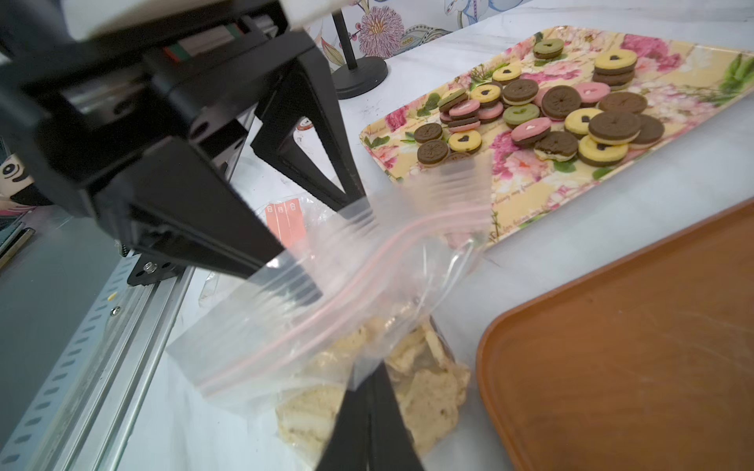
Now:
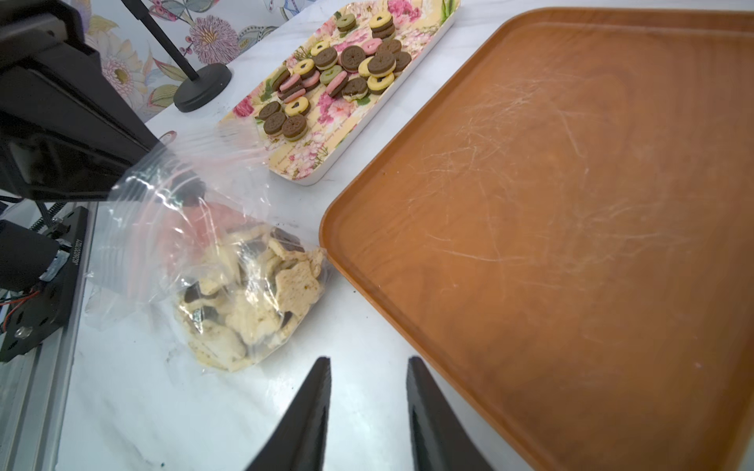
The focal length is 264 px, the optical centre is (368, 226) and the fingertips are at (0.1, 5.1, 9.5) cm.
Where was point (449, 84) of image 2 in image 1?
[749, 207]
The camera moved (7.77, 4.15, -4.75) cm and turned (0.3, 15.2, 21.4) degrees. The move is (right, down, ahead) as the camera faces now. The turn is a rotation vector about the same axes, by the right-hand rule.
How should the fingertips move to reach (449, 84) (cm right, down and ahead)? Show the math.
Same point in image 1: (749, 207)
Lens distortion: small
Corrected for the turn = (749, 207) rotated by (-0.3, -15.2, -21.4) degrees = (569, 121)
Shift in x = 569 − 449 = 120 px
Pixels from centre = 569 − 368 = 201 px
Depth = (focal length × move right − pixels from centre × move ahead) ÷ shift = (264 × 7.77 − 201 × (-4.75)) ÷ 120 = (2051.28 − (-954.75)) ÷ 120 = 3006.03 ÷ 120 = 25.1 cm
Right of the camera ≈ 7.7 cm
Down from the camera ≈ -12.6 cm
Offset = (right, down, depth) − fingertips = (7.7, -12.6, 25.1) − (0.1, 5.1, 9.5) = (7.6, -17.7, 15.6) cm
Between the fingers? no
